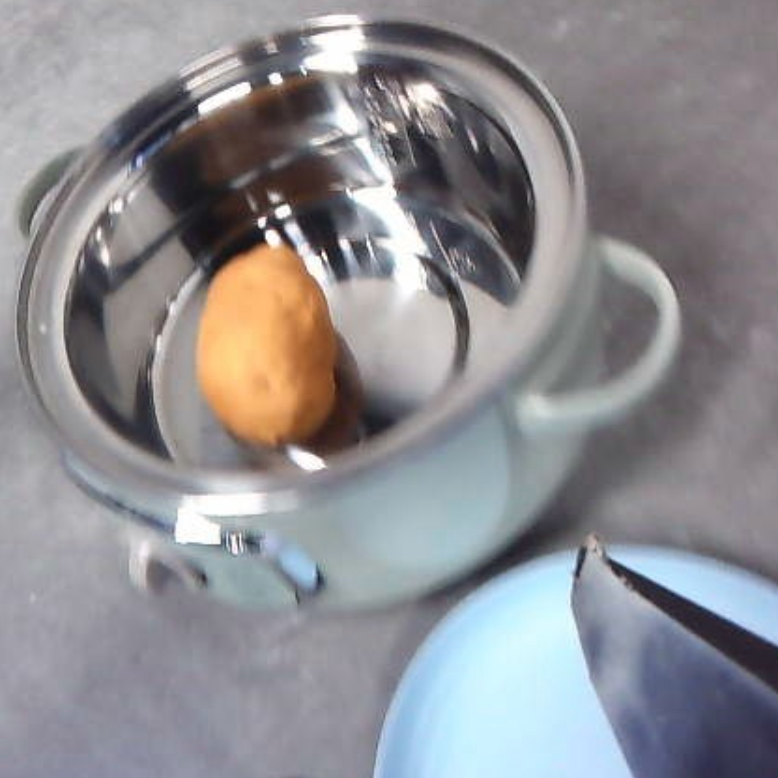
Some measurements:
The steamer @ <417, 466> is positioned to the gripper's right.
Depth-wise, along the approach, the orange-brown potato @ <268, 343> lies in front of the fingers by 23.0 centimetres.
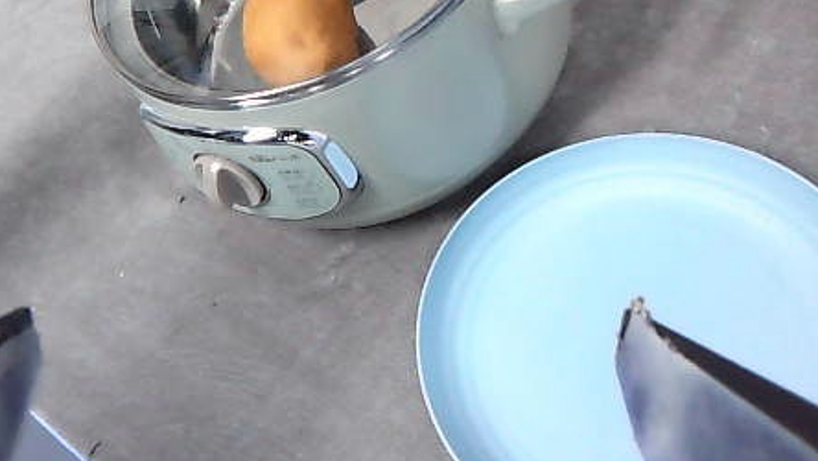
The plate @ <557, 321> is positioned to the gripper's right.
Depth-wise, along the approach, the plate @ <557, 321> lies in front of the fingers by 23.3 centimetres.
